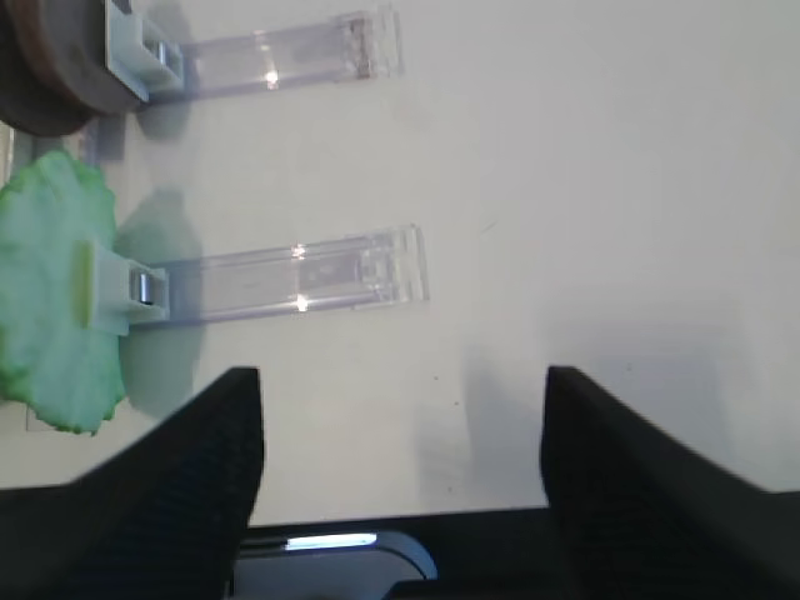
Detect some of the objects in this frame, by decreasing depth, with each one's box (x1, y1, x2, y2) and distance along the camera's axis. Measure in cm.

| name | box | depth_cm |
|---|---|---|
| clear plastic strip | [150, 6, 402, 104] | 33.0 |
| clear plastic strip | [140, 226, 428, 328] | 30.0 |
| white plastic clip | [105, 0, 185, 102] | 30.0 |
| brown round object | [0, 2, 91, 138] | 27.8 |
| white plastic clip | [88, 242, 169, 336] | 26.8 |
| brown round object | [5, 0, 141, 115] | 26.2 |
| green lettuce leaf | [0, 151, 125, 432] | 24.2 |

